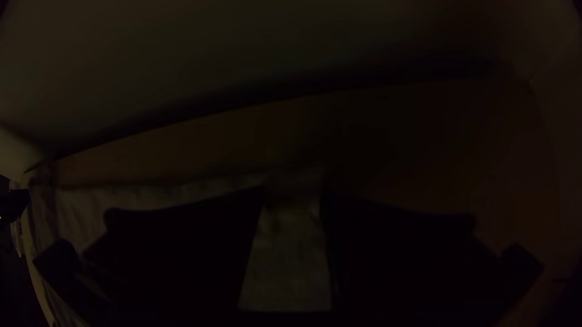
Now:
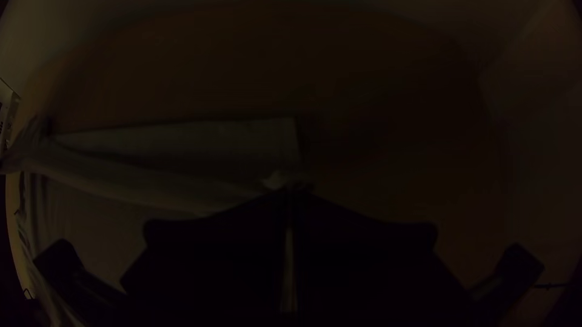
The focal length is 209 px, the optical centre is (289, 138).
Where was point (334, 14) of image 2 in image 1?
[399, 106]
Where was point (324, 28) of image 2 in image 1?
[389, 160]
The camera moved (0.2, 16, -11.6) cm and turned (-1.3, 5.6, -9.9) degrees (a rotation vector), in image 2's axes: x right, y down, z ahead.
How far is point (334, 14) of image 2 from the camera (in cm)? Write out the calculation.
Same point in image 1: (399, 106)
Lens distortion: too large to triangulate
Depth by eye: about 24.8 cm
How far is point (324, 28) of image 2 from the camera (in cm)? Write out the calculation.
Same point in image 1: (389, 160)
Lens distortion: too large to triangulate
Depth by eye: about 23.7 cm
